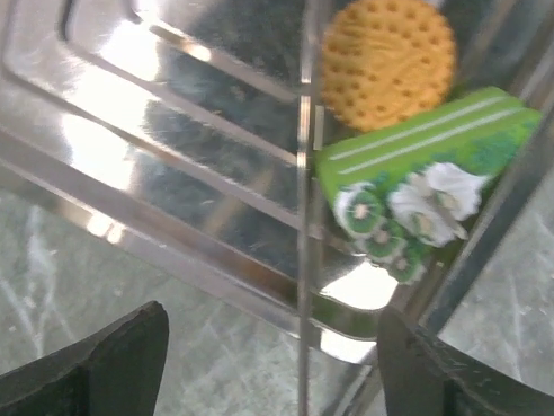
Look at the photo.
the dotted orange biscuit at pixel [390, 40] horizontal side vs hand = Right
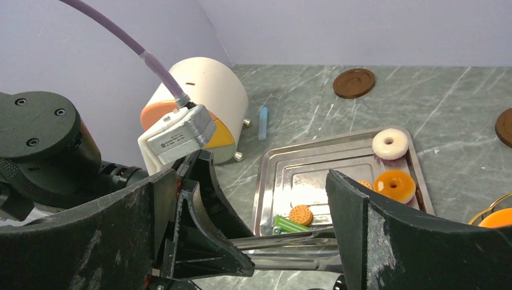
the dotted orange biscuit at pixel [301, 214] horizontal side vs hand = Right
